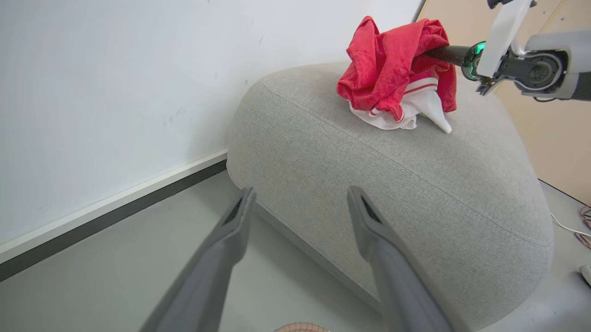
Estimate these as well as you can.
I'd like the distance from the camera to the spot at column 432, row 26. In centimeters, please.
approximately 29.8 centimetres

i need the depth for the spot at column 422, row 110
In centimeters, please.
approximately 33.6 centimetres

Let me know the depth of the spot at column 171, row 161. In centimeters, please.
approximately 50.3 centimetres

